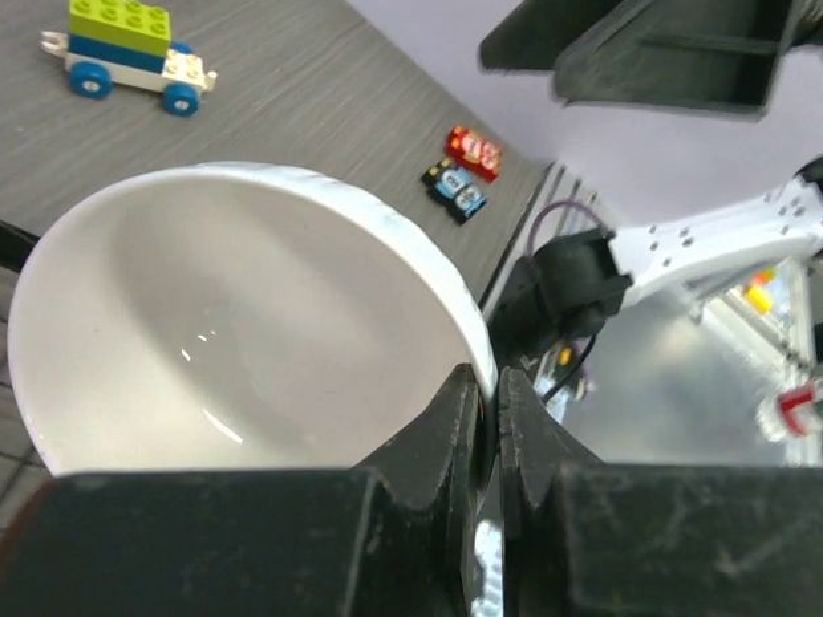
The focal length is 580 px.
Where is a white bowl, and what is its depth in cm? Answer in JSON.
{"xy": [247, 321], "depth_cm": 18.1}
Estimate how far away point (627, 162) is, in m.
0.779
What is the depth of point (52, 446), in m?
0.150
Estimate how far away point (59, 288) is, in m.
0.140
